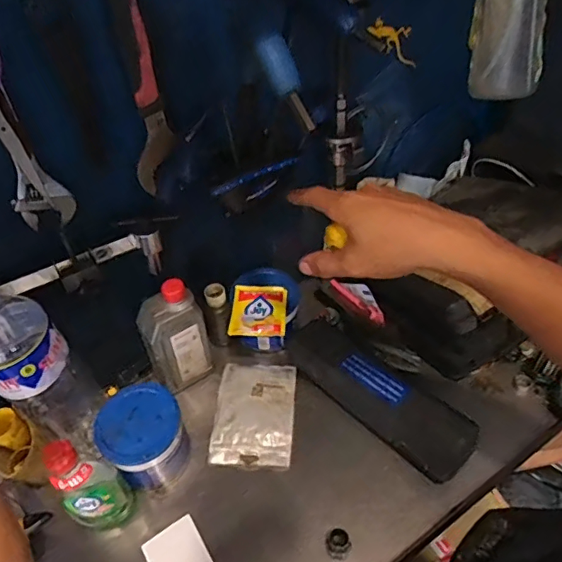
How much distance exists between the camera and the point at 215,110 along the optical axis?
0.598 meters

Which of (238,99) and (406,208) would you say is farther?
(238,99)

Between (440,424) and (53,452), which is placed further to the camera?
(440,424)

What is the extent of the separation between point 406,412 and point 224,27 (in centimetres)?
49.8

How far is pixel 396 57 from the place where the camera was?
735 mm

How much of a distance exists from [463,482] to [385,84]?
0.566 metres

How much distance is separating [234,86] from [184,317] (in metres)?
0.300

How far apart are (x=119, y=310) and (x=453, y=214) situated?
1.715 feet

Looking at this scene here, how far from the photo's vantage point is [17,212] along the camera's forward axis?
1.734ft

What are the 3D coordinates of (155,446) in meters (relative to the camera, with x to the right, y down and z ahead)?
(-0.150, 0.196, 0.597)

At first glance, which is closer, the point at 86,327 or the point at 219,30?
the point at 219,30

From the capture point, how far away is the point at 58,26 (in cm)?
46.6

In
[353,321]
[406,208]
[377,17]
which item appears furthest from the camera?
[353,321]

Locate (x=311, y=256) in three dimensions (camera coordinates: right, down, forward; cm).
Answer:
(2.8, -2.3, 46.6)

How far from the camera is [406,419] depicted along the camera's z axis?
0.609 metres

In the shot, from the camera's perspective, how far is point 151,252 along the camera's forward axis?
634mm

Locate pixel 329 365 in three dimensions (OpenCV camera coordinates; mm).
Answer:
(65, 113, 679)

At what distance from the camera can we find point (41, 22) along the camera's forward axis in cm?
46.0

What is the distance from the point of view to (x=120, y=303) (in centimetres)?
74.7

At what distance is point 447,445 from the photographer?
575 mm

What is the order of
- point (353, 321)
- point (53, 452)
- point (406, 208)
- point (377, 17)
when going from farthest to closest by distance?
point (353, 321) → point (377, 17) → point (53, 452) → point (406, 208)

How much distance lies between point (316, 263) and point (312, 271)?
1.3cm

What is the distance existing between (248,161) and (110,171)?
0.172 m
